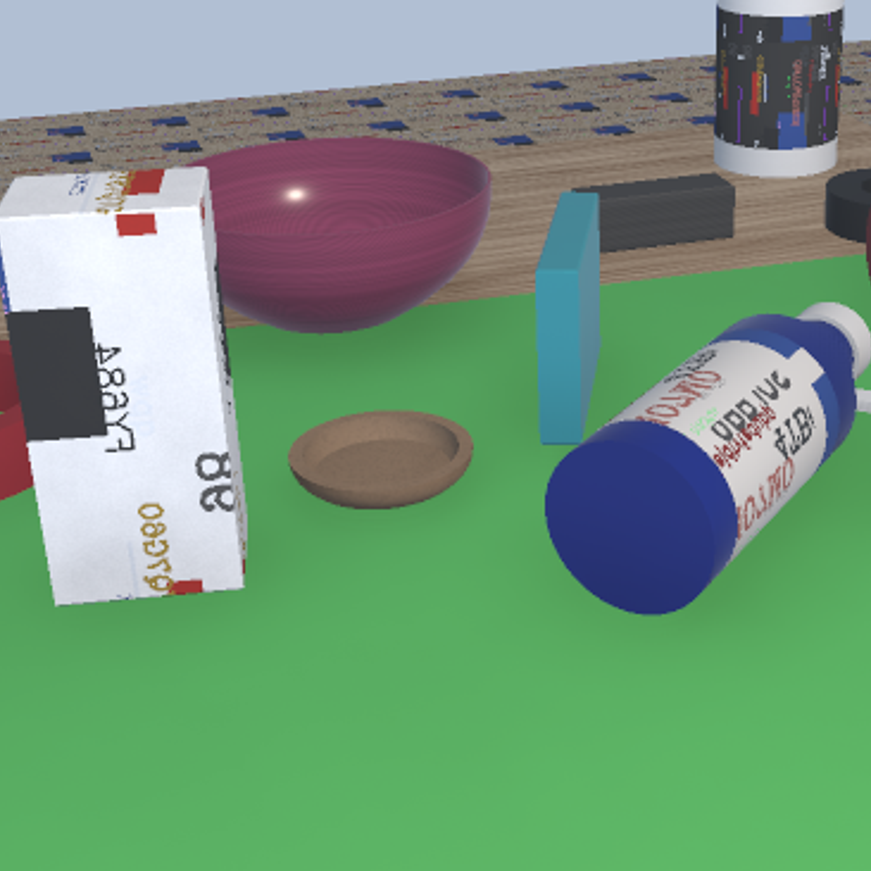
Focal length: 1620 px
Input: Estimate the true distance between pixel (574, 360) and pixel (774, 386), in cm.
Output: ~9 cm.
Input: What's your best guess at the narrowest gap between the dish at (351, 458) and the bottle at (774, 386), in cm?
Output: ~6 cm.
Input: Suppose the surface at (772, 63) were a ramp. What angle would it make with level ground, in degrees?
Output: ~90°.
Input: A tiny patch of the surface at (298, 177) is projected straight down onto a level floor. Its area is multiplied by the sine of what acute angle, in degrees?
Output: ~16°.
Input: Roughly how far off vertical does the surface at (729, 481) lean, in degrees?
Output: ~29°.
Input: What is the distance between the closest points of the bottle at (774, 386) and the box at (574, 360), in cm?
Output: ~4 cm.
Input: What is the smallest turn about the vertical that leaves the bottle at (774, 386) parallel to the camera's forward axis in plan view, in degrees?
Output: ~36°.
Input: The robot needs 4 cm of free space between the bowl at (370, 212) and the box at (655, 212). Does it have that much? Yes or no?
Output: Yes.
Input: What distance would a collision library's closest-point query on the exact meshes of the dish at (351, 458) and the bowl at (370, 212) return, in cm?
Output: ~7 cm.
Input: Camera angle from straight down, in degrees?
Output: ~64°.
